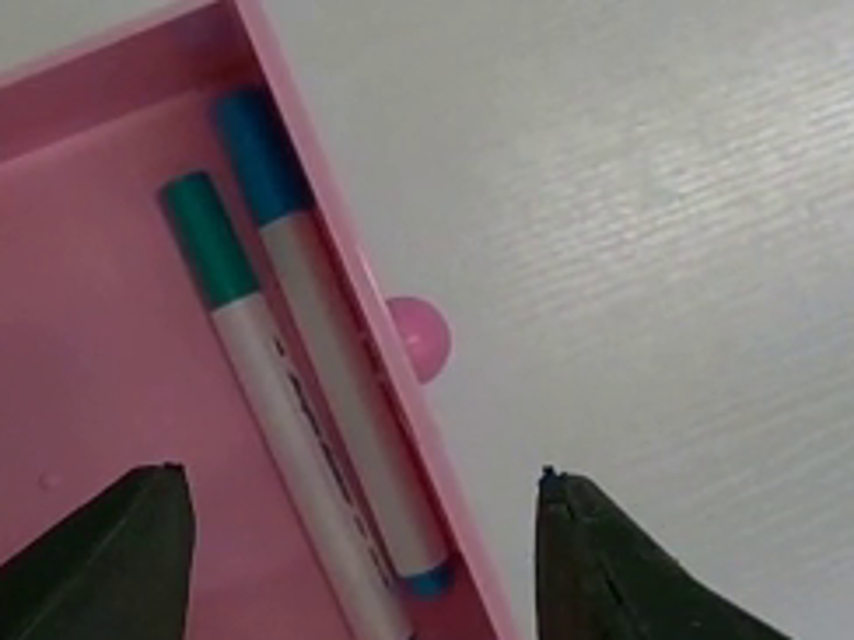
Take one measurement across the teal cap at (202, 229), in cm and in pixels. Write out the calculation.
True span ≈ 2.9 cm
Edges: (181, 181), (234, 299)
Apparent span = √((234 - 181)² + (299 - 181)²) = 129 px
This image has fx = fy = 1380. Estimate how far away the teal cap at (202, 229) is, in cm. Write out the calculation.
Depth = focal length · true span / apparent span = 1380 · 2.9 / 129 = 31.0 cm
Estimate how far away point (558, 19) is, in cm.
39.7
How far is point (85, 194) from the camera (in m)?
0.31
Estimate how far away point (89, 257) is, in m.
0.31
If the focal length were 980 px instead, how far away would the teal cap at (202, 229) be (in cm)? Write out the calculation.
Depth = focal length · true span / apparent span = 980 · 2.9 / 129 = 22.0 cm
